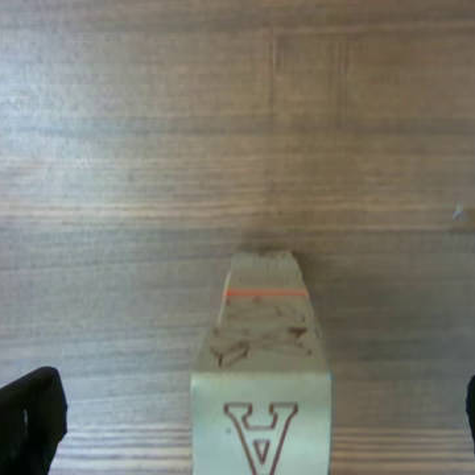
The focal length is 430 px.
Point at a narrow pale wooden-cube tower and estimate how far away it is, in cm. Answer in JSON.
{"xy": [263, 375], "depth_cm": 9.1}
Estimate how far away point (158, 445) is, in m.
0.254
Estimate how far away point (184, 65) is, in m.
0.222
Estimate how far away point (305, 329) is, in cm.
11.5
